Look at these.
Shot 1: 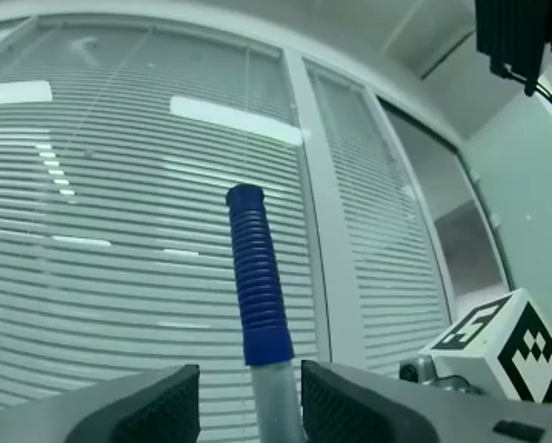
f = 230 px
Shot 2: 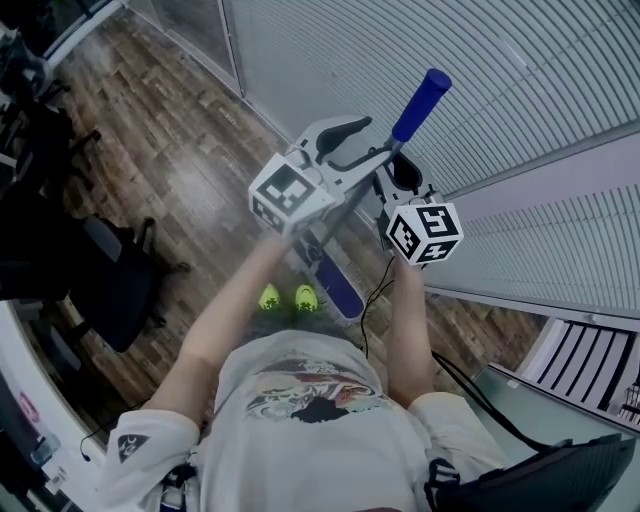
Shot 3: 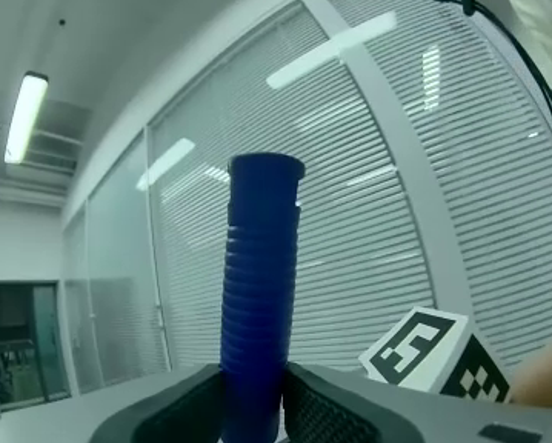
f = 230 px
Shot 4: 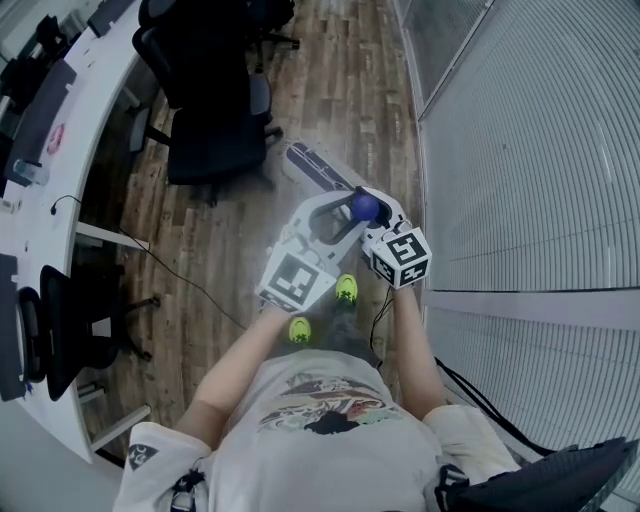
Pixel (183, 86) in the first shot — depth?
0.648 m
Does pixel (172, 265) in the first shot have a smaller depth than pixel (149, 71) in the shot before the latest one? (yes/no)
yes
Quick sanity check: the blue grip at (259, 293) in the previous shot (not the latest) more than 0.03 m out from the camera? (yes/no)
yes
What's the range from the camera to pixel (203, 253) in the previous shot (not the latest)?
1.013 m
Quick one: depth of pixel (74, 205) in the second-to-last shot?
2.218 m
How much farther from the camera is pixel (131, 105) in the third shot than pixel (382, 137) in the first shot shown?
0.665 m
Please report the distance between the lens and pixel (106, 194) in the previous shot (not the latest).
1.688 m
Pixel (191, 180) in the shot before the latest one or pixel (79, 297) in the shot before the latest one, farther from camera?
pixel (79, 297) in the shot before the latest one
